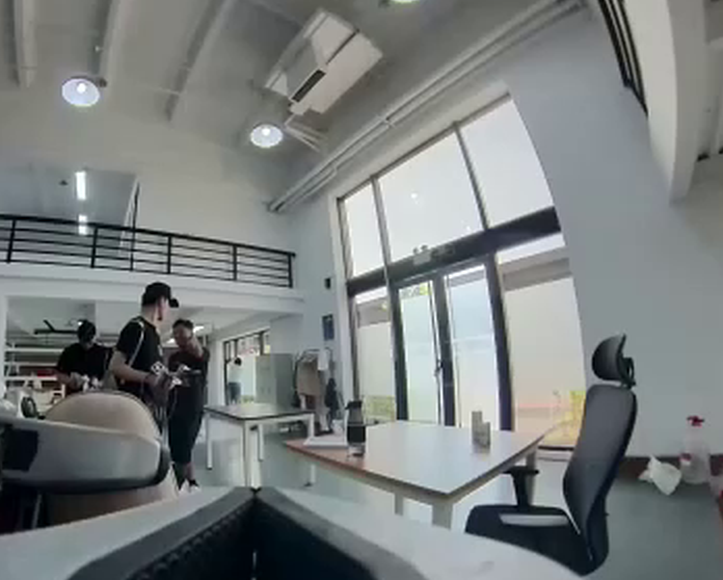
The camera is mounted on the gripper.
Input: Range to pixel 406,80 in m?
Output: 4.69
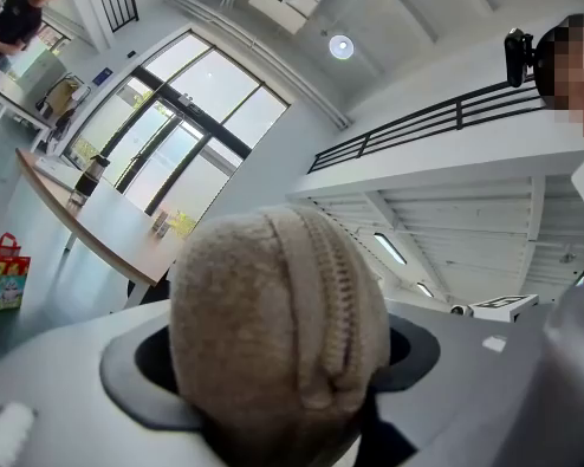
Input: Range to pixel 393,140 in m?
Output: 2.17
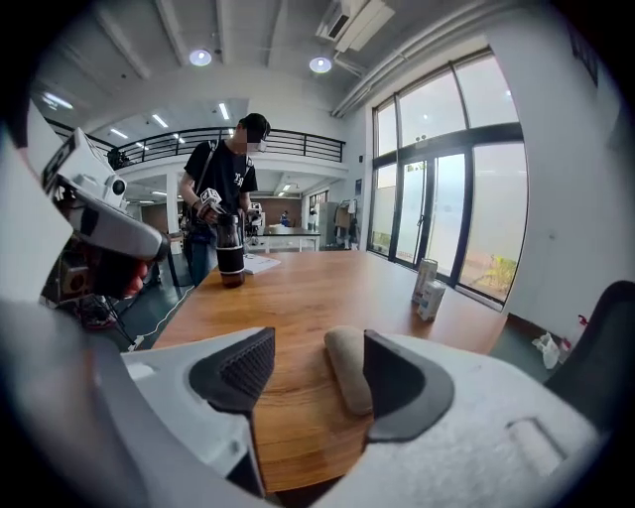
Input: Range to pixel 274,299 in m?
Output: 0.44
